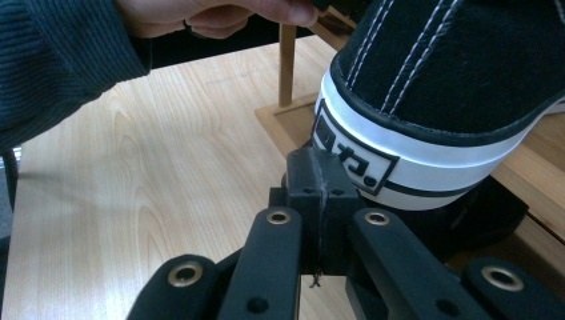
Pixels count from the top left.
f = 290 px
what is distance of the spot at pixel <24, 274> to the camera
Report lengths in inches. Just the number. 10.6
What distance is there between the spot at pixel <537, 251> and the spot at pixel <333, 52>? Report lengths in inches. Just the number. 17.1
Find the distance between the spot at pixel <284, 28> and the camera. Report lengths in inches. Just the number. 13.5
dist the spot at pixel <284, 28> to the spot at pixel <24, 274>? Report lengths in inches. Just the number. 14.4
